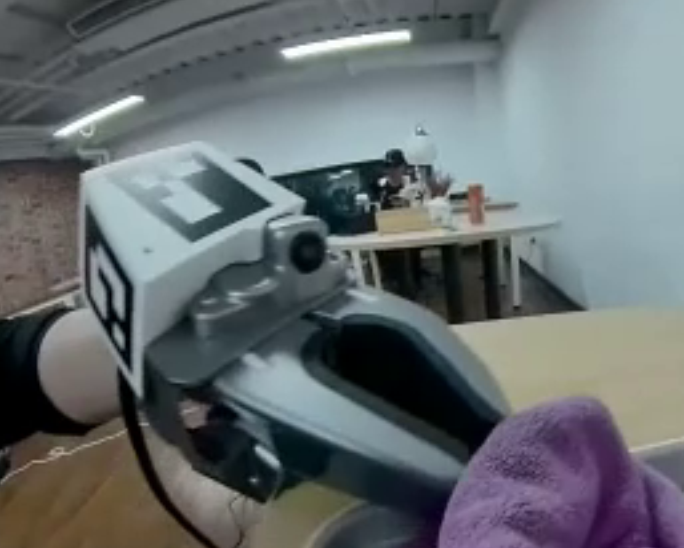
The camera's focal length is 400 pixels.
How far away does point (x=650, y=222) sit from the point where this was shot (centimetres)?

136.5 centimetres

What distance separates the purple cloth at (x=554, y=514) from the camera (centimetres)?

7.6 centimetres

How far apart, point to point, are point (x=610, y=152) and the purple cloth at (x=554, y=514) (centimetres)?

214.1 centimetres

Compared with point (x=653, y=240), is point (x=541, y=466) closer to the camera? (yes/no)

yes

